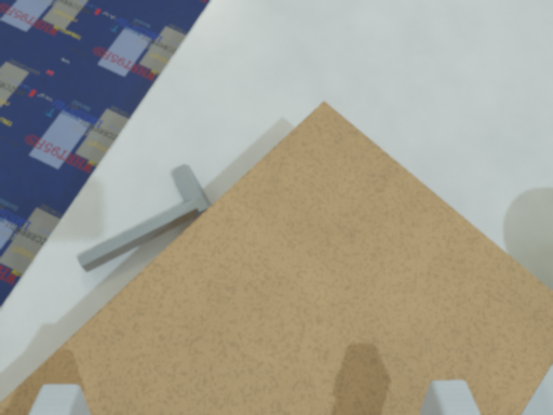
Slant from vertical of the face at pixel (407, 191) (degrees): 90
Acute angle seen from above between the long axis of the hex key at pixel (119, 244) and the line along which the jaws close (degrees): 30
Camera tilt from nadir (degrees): 20
